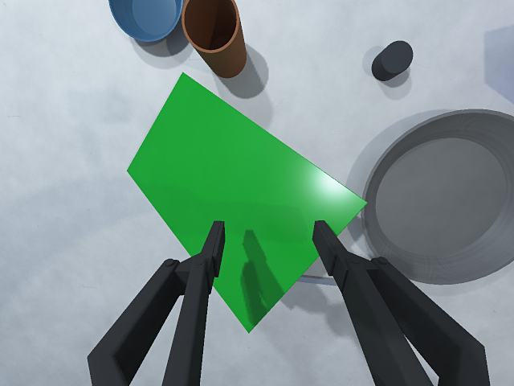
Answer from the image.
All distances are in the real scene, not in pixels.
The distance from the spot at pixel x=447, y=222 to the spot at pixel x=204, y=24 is 39 cm.
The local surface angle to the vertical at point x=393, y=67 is 90°.
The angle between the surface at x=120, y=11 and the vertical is 39°.
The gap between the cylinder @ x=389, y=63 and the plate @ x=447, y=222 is 6 cm.
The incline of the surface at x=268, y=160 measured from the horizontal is 27°.
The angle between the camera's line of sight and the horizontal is 78°.
